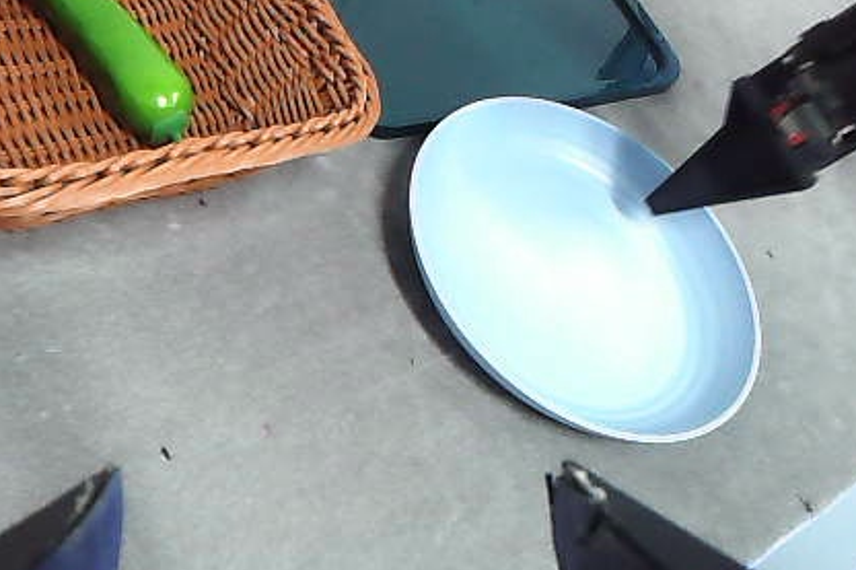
- the blue plate located at 573,330 left or right of hand: right
- the wicker basket located at 287,83 left or right of hand: left
- end effector approach offset of the wicker basket located at 287,83: 323 millimeters
